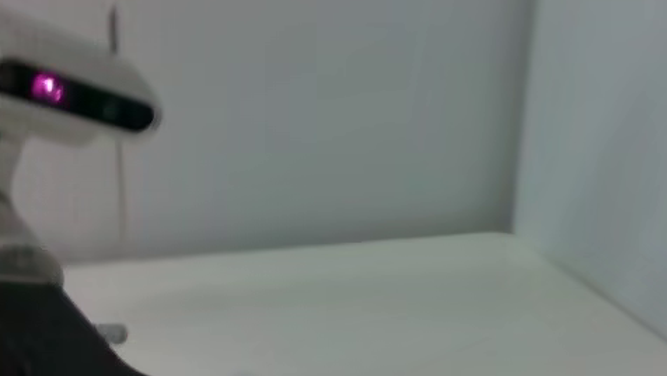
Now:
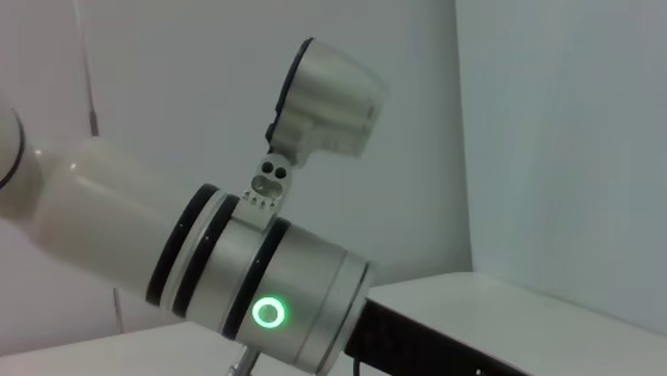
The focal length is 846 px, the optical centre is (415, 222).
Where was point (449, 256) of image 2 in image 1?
[490, 215]
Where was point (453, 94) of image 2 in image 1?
[531, 35]
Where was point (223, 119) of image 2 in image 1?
[262, 37]
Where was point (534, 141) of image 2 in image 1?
[612, 116]
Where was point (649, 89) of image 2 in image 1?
out of view
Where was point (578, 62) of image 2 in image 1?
out of view
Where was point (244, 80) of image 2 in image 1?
out of view
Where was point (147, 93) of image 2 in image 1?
out of view
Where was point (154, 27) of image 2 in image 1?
out of view
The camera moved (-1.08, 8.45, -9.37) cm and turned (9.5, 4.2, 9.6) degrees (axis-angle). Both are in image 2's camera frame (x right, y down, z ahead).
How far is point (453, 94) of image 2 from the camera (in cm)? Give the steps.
Match in image 1: (531, 35)
Lens distortion: small
Corrected for the turn = (531, 35) rotated by (-9.5, -4.2, -9.6) degrees = (446, 167)
Parallax in y = 167 - 94 = 73 px
Pixels from centre = 167 - 222 = -55 px
Depth = (focal length * move down - pixels from centre * move ahead) / parallax = (846 * 8.45 - (-55) * (-9.37)) / 73 = (7148.7 - 515.35) / 73 = 6633.35 / 73 = 90.9 cm
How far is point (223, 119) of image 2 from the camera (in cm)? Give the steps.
Match in image 1: (262, 37)
Lens distortion: small
Corrected for the turn = (262, 37) rotated by (-9.5, -4.2, -9.6) degrees = (184, 211)
Parallax in y = 211 - 119 = 92 px
Pixels from centre = 211 - 222 = -11 px
Depth = (focal length * move down - pixels from centre * move ahead) / parallax = (846 * 8.45 - (-11) * (-9.37)) / 92 = (7148.7 - 103.07) / 92 = 7045.63 / 92 = 76.6 cm
